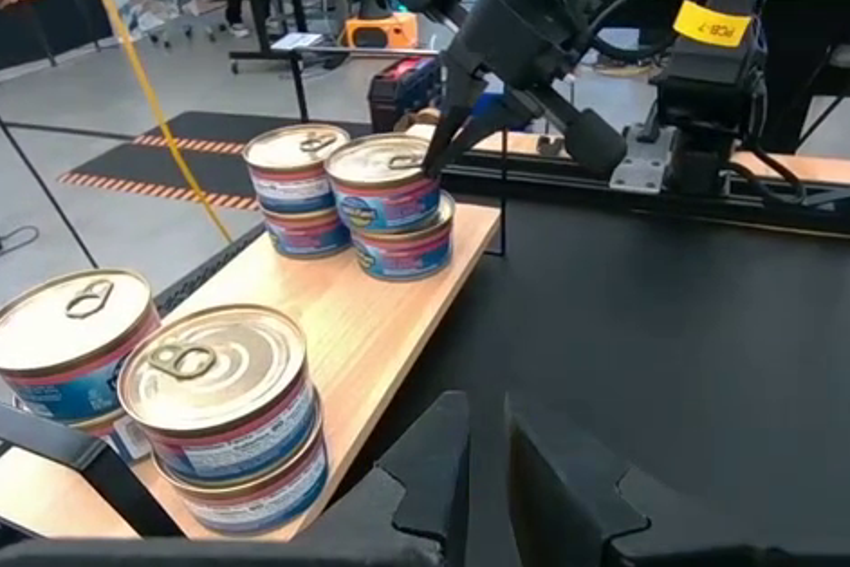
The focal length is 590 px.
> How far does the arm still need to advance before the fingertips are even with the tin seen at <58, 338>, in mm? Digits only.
185
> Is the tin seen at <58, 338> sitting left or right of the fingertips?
left
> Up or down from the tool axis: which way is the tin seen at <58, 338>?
down
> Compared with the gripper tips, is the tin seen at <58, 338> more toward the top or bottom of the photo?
top
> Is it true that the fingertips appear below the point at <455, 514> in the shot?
no
